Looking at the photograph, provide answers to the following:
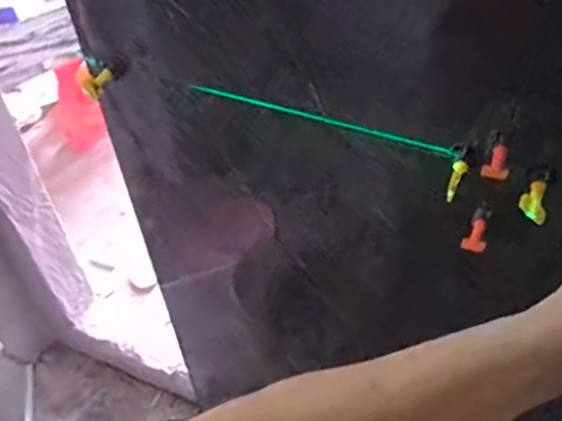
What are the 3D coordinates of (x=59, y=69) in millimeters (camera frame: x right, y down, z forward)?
(-801, -509, 2135)

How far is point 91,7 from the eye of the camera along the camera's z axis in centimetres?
75.9

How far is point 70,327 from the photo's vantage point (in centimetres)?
171.7

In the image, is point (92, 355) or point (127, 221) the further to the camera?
point (127, 221)

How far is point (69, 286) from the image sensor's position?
1668mm

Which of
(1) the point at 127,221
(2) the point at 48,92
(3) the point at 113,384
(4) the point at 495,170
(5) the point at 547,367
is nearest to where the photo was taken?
(5) the point at 547,367

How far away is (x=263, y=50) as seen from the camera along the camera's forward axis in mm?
806

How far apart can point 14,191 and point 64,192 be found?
723 millimetres

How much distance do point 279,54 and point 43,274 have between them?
113.9 centimetres

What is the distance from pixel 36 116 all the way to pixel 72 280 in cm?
104.6

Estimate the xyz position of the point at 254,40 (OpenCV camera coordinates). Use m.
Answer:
(-0.035, -0.229, 0.793)

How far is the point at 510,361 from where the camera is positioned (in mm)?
352

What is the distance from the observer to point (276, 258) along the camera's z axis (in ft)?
3.101

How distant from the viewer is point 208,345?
137.1 centimetres

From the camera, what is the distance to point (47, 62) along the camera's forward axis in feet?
6.668

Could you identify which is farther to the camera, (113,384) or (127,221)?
(127,221)

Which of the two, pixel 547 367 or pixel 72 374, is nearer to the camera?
pixel 547 367

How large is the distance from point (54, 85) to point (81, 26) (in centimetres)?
155.3

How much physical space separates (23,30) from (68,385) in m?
1.216

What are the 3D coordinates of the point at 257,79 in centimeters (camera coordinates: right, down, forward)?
(-3.3, -18.6, 83.5)

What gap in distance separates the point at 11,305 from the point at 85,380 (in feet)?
1.035

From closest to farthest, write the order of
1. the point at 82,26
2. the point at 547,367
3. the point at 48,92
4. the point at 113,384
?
the point at 547,367, the point at 82,26, the point at 113,384, the point at 48,92

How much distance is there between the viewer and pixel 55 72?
2.096m
